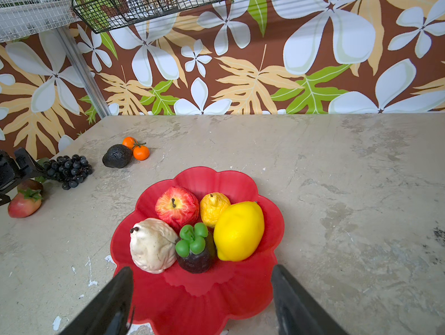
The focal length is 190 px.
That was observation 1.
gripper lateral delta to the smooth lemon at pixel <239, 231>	53 mm right
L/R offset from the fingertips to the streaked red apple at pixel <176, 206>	35 mm left
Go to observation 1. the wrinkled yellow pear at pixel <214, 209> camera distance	302 mm
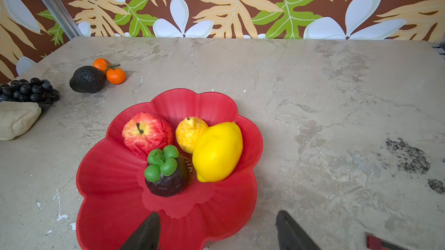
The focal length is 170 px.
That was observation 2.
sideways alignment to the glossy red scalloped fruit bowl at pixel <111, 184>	151 mm left
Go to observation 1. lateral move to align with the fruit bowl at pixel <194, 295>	8 mm left
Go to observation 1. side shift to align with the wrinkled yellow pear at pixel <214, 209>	24 mm right
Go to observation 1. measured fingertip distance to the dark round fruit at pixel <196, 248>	162 mm
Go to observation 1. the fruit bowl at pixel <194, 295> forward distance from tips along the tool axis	99 mm
